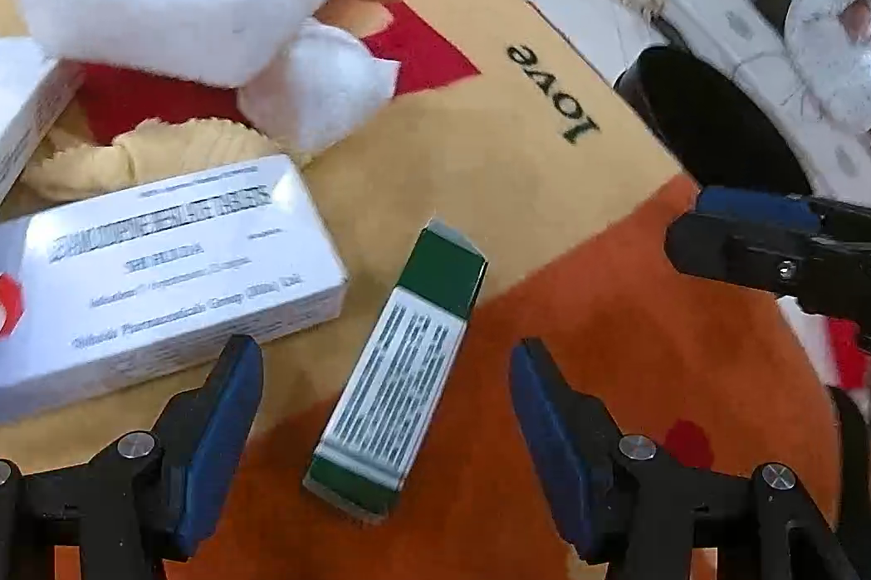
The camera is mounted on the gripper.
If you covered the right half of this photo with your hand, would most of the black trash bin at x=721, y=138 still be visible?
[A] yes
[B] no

[B]

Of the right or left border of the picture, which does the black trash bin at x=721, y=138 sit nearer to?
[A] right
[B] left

[A]

